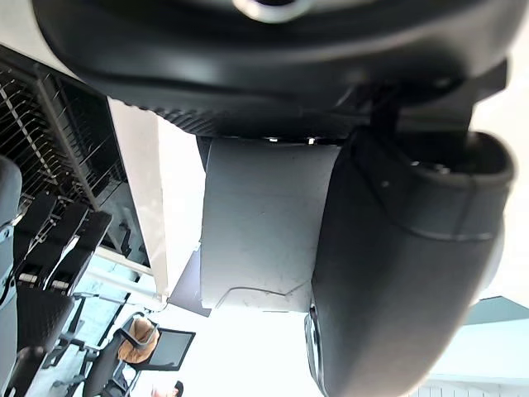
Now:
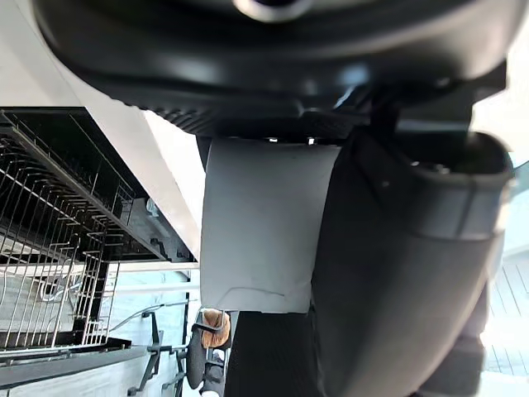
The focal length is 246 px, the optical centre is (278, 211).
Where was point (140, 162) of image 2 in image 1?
[139, 162]
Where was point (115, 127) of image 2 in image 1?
[130, 126]
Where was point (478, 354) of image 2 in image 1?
out of view
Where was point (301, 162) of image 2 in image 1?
moved
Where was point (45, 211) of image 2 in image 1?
[31, 157]
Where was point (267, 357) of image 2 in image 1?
out of view
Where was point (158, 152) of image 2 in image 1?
[160, 161]
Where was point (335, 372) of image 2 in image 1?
on the gripper
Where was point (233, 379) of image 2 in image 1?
out of view
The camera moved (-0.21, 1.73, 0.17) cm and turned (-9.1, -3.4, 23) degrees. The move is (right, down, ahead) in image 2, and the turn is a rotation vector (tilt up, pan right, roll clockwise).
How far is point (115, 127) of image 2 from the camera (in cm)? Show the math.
In image 1: (130, 126)
Lens distortion: small
Without the rotation = (130, 126) rotated by (9.1, 3.4, -23) degrees = (113, 149)
Parallax in y = 149 - 127 = 22 px
Pixels from centre = 149 - 211 = -62 px
Depth = (focal length × move down - pixels from centre × move ahead) / parallax = (246 × 1.73 - (-62) × 0.17) / 22 = (425.58 - (-10.54)) / 22 = 436.12 / 22 = 19.8 cm
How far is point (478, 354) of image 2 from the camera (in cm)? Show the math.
In image 1: out of view, so can't triangulate
Depth by eye ≈ 6.2 cm
